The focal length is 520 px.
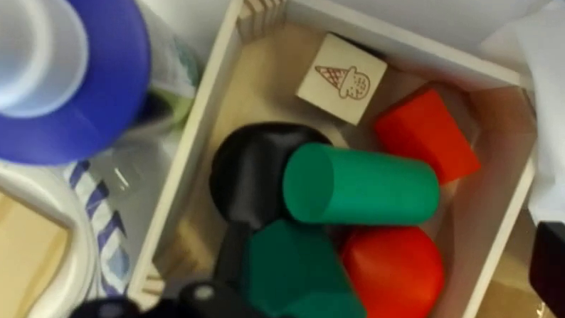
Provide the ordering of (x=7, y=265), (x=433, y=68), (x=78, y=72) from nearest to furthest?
(x=78, y=72) < (x=433, y=68) < (x=7, y=265)

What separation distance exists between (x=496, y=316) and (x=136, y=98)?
0.623 ft

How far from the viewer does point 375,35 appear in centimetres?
21.0

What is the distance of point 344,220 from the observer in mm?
206

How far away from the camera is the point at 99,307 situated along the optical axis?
10.6 centimetres

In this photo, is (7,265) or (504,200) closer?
(504,200)

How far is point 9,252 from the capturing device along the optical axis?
25.2 cm

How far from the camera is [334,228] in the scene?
0.246m

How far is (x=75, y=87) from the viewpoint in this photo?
0.113 meters

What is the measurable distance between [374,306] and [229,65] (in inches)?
4.73

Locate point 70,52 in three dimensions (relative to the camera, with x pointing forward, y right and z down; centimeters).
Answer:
(10.7, -4.3, -2.1)

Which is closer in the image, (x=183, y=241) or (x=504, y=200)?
(x=504, y=200)

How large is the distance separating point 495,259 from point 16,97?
18.1 cm

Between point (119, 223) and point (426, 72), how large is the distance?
0.506ft

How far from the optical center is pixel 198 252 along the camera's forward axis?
261mm

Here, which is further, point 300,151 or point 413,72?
point 413,72

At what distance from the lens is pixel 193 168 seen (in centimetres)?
23.7

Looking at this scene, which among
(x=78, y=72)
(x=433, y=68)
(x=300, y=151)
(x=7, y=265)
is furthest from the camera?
(x=7, y=265)

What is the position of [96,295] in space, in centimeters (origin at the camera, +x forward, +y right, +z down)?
(23.8, -8.5, 6.3)

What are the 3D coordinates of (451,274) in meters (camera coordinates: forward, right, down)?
(0.230, 0.075, 0.052)

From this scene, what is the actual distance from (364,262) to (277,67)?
0.103 metres

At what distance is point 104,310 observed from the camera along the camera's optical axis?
10.5cm

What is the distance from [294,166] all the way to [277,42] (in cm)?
7.5
